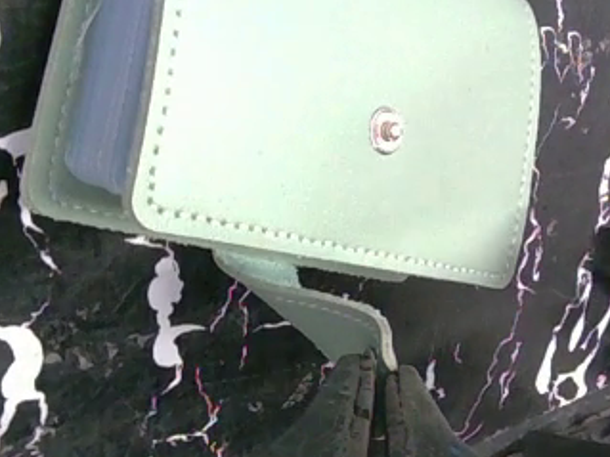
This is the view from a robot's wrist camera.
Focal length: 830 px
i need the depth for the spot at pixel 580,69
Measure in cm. 24.9 centimeters
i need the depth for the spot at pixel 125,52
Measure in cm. 14.1 centimeters
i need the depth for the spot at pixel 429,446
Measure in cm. 9.8 centimeters
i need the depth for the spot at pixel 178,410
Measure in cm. 20.6 centimeters
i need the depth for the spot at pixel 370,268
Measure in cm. 16.3 centimeters
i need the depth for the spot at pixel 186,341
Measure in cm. 19.9 centimeters
